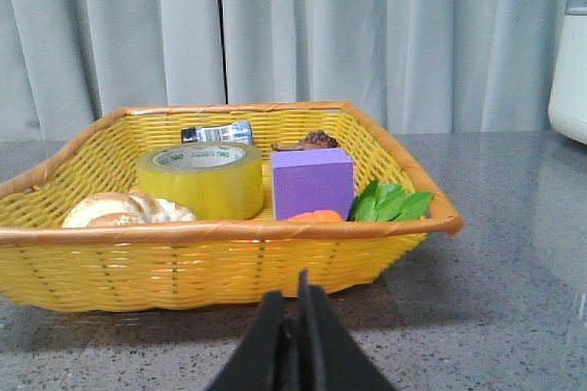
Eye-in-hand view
If a tool must reach the tape from the side facing the purple block at (312, 180), is that left or right, from the camera's view? Answer: Right
If this photo were rotated 180 degrees, which side of the purple block at (312, 180) would the tape be on: left or right? Answer: Right
